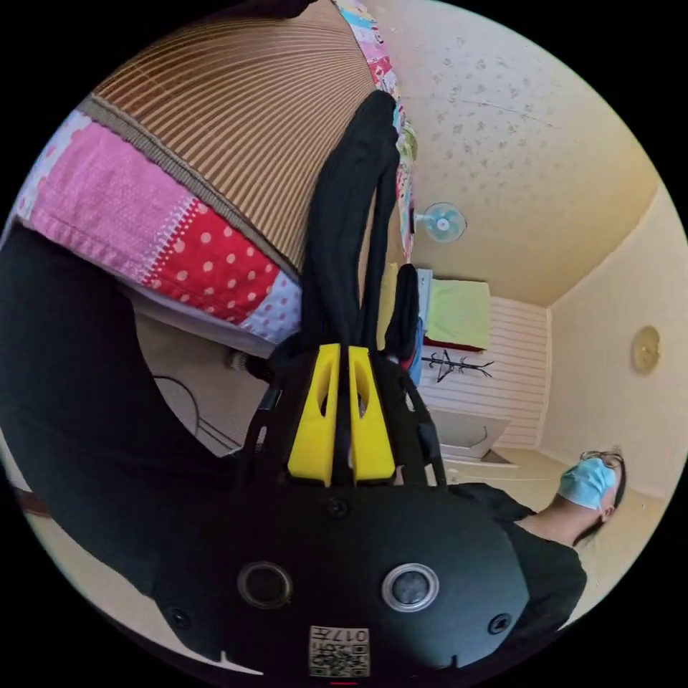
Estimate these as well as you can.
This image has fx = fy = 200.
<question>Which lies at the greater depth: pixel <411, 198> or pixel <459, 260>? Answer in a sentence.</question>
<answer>Between pixel <411, 198> and pixel <459, 260>, the one lying at greater depth is pixel <459, 260>.</answer>
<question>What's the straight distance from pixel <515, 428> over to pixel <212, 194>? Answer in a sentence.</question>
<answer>The 3D distance between pixel <515, 428> and pixel <212, 194> comes to 3.55 metres.</answer>
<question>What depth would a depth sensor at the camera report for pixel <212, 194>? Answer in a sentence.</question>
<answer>The estimated depth of pixel <212, 194> from the camera is 0.11 metres.</answer>
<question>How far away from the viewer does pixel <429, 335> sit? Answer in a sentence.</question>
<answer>The scene depth at pixel <429, 335> is 2.51 metres.</answer>
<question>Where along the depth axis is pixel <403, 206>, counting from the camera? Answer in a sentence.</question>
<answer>Seen from the camera, pixel <403, 206> lies at a depth of 1.12 metres.</answer>
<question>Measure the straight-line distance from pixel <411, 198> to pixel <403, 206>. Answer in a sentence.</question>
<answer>The estimated distance from pixel <403, 206> to pixel <411, 198> is 0.47 metres.</answer>
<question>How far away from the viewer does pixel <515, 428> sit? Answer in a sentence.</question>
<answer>The z-distance from the camera to pixel <515, 428> is 2.21 metres.</answer>
